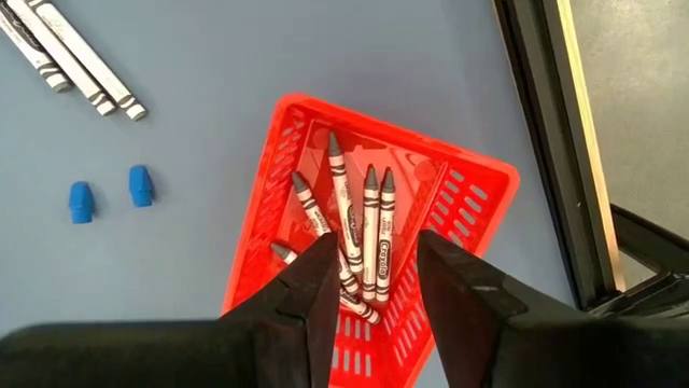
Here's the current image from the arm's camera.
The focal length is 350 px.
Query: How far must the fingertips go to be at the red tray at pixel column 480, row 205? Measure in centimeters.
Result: 8.6 centimeters
